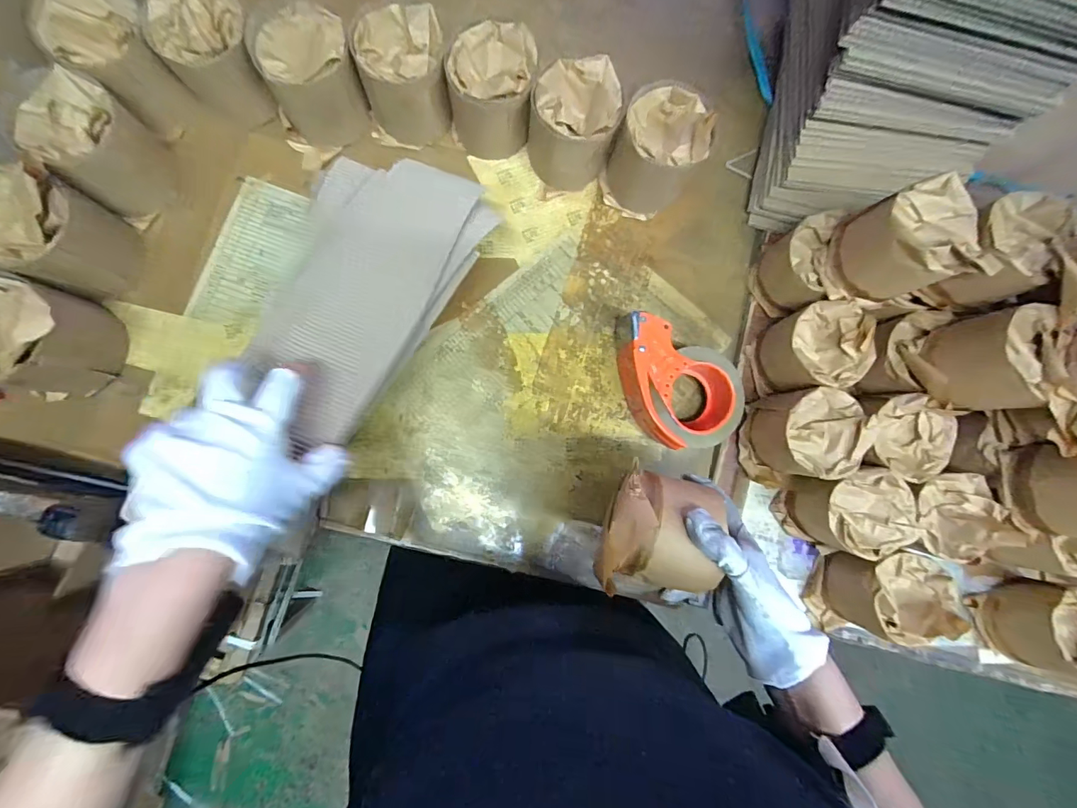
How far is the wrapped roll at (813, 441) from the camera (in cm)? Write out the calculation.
Edges: (738, 437), (871, 437)
Actual size ≈ 15.0 cm
Size in the image = 871 - 738 = 133 px
Focal length ≈ 450 px
Distance = focal length × actual size / size in the image = 450 × 15.0 / 133 = 50.8 cm
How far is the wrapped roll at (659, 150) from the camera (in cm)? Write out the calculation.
Edges: (684, 85), (636, 217)
Actual size ≈ 16.2 cm
Size in the image = √((684 - 636)² + (217 - 85)²) = 140 px
Distance = focal length × actual size / size in the image = 450 × 16.2 / 140 = 52.1 cm
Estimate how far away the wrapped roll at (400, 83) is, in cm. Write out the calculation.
Edges: (395, 3), (409, 147)
Actual size ≈ 16.2 cm
Size in the image = √((409 - 395)² + (147 - 3)²) = 145 px
Distance = focal length × actual size / size in the image = 450 × 16.2 / 145 = 50.3 cm
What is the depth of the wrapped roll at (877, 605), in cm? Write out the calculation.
Edges: (804, 600), (962, 598)
Actual size ≈ 17.5 cm
Size in the image = √((962 - 804)² + (600 - 598)²) = 158 px
Distance = focal length × actual size / size in the image = 450 × 17.5 / 158 = 49.8 cm
